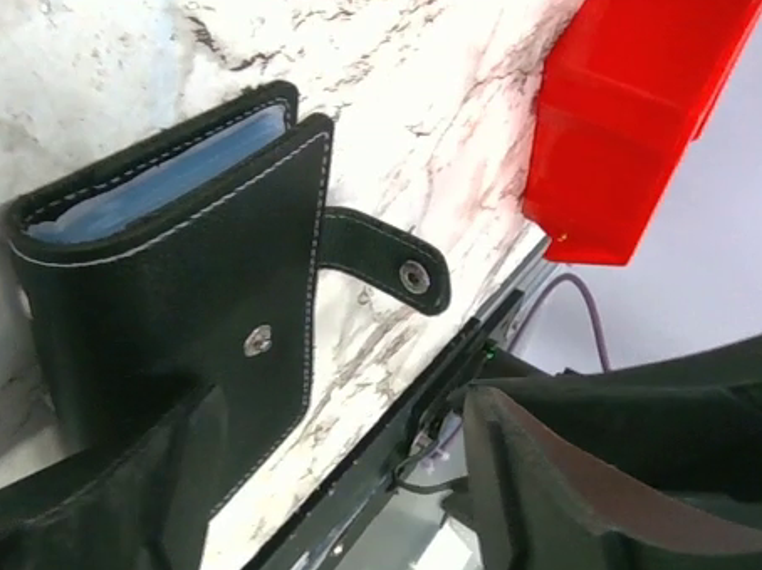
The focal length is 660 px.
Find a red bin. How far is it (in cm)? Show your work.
Position in the image: (640, 66)
Edge pixels: (555, 47), (703, 122)
Span in the image = sqrt((703 - 555)**2 + (122 - 47)**2) = 166 px
Physical span ~ 8.1 cm
Distance from the camera = focal length * physical span / span in the image = 660 * 8.1 / 166 = 32.2 cm
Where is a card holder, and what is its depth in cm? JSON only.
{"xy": [167, 289], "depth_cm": 11.9}
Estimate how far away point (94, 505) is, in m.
0.080
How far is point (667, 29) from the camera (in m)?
0.323
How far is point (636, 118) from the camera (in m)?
0.321
